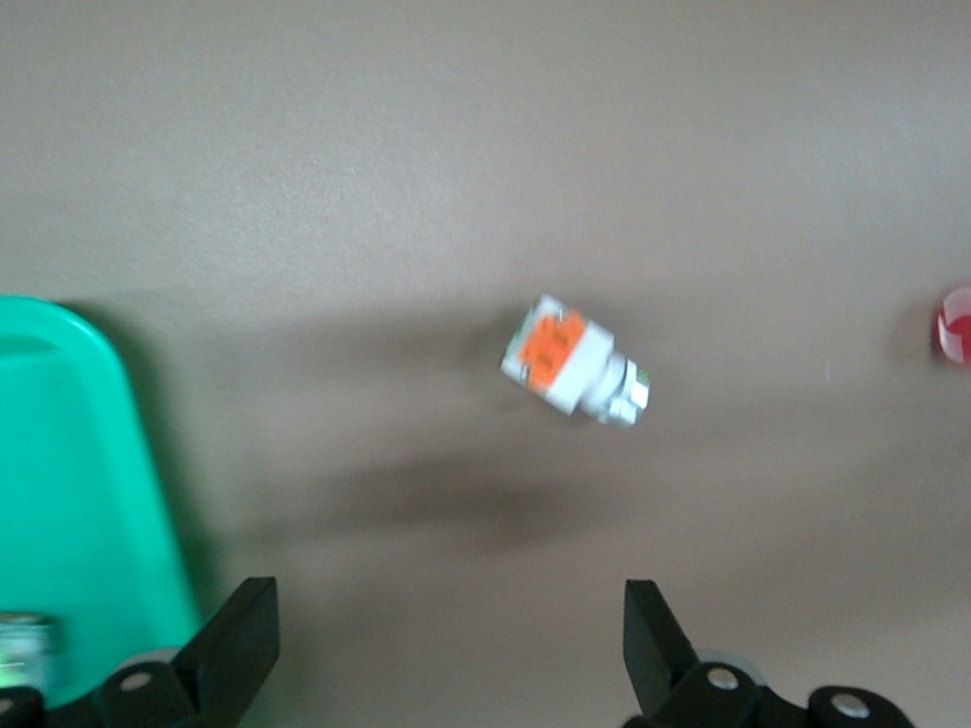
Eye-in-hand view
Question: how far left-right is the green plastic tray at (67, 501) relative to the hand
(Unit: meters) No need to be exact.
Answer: 0.18 meters left

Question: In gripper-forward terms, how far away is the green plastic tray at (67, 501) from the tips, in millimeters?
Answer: roughly 95 millimeters

